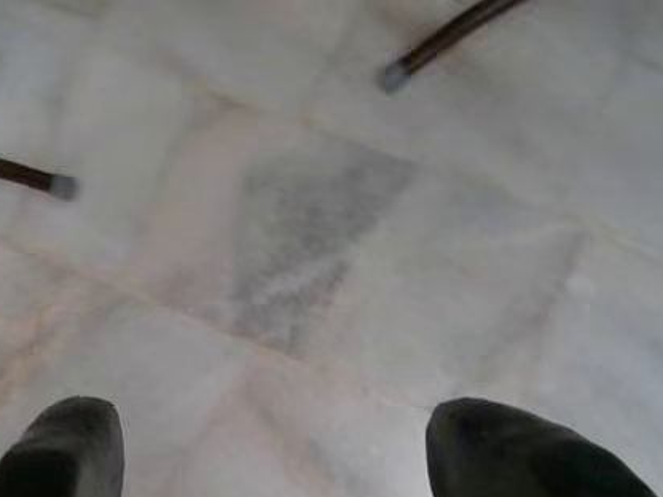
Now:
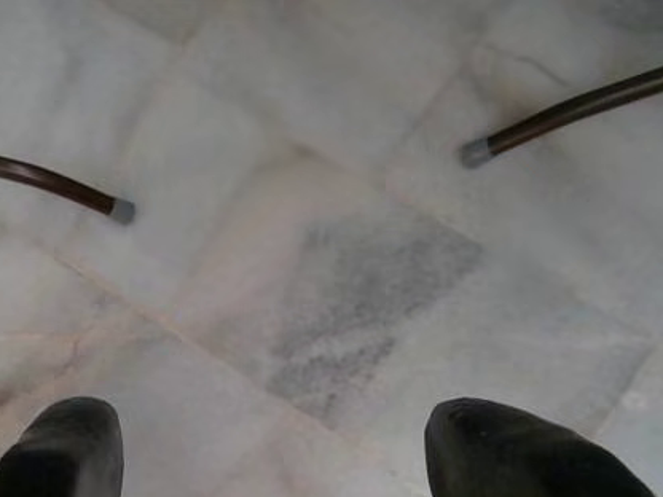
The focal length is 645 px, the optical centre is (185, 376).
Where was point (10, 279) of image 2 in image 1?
out of view
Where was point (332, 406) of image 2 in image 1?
[296, 338]
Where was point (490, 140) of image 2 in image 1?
[403, 62]
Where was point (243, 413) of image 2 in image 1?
[211, 359]
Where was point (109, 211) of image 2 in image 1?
[50, 187]
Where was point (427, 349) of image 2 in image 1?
[378, 268]
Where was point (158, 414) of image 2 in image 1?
[130, 375]
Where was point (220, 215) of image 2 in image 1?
[159, 175]
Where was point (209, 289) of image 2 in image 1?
[160, 247]
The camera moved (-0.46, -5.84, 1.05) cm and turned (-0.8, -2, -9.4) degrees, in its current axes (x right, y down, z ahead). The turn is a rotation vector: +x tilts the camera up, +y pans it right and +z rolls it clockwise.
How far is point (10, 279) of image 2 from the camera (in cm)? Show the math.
Same point in image 1: out of view, so can't triangulate
Estimated depth ~ 73.6 cm
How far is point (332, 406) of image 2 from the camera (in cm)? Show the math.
Same point in image 1: (296, 338)
Lens distortion: small
Corrected for the turn = (296, 338) rotated by (0.8, 2, 9.4) degrees = (325, 349)
Shift in y = 349 - 406 = -57 px
Pixels from centre = 349 - 376 = -27 px
Depth = (focal length * move down - pixels from centre * move ahead) / shift = (645 * (-5.84) - (-27) * 1.05) / (-57) = (-3766.8 - (-28.35)) / (-57) = -3738.45 / (-57) = 65.6 cm
